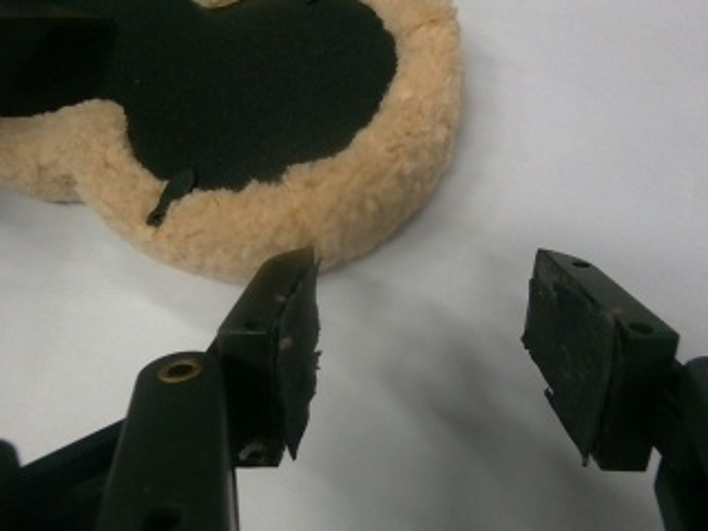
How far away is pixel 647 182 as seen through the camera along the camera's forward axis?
0.465ft

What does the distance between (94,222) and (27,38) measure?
7.2 centimetres

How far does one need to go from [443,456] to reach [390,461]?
13 millimetres

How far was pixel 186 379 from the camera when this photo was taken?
0.218ft

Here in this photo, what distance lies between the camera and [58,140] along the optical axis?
6.16 inches

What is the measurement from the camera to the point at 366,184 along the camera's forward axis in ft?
0.414

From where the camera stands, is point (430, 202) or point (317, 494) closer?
point (317, 494)

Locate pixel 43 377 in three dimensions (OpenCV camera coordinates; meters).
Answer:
(-0.096, 0.035, 0.152)

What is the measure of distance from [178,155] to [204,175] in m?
0.013

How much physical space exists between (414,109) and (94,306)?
0.120 m

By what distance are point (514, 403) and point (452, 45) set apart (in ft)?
0.343

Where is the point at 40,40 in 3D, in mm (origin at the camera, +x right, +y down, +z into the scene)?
(-116, -84, 183)

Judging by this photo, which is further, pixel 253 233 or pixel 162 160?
pixel 162 160

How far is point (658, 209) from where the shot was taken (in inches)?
5.40

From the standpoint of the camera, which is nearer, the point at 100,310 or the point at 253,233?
the point at 253,233

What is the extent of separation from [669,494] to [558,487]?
0.054 metres

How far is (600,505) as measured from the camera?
0.108m

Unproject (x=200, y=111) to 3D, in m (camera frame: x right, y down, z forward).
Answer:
(-0.048, -0.049, 0.154)

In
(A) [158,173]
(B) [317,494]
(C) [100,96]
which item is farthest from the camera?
(C) [100,96]

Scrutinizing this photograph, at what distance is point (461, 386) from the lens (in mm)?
126

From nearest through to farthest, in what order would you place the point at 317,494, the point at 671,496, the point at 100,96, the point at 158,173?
1. the point at 671,496
2. the point at 317,494
3. the point at 158,173
4. the point at 100,96

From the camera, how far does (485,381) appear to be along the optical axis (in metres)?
0.125

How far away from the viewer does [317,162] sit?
5.23 inches
